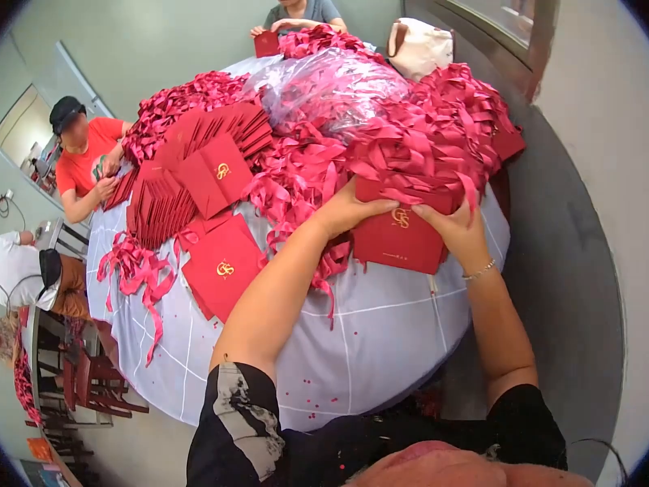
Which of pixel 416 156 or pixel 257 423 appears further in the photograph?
pixel 416 156

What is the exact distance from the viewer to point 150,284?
1.502ft

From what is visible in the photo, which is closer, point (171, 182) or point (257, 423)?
point (257, 423)

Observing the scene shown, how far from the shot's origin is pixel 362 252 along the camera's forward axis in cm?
41.2

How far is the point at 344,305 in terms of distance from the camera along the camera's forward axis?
1.267 ft

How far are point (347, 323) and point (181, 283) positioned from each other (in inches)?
13.72

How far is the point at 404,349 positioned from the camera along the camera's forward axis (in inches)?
13.35

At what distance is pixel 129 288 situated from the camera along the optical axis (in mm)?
468

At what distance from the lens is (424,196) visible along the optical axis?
1.025 feet

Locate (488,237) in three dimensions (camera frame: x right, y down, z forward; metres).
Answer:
(0.302, -0.011, 0.390)

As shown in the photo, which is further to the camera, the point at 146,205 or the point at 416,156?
the point at 146,205

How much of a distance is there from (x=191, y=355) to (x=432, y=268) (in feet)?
1.500

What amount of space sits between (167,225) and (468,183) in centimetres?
59.1

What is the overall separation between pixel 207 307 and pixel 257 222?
194mm

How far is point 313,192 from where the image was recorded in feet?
1.500

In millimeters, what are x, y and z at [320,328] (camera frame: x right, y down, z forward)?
(-6, 135, 381)

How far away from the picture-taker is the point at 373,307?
381 mm

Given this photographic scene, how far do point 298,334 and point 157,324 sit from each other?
0.320m

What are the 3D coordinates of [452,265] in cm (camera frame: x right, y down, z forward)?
(21.4, 3.6, 37.9)

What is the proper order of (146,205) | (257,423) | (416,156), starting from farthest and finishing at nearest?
(146,205) → (416,156) → (257,423)

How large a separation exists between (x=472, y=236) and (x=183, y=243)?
21.47 inches

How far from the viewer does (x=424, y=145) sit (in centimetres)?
28.8

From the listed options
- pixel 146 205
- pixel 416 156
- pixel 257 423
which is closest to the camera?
pixel 257 423
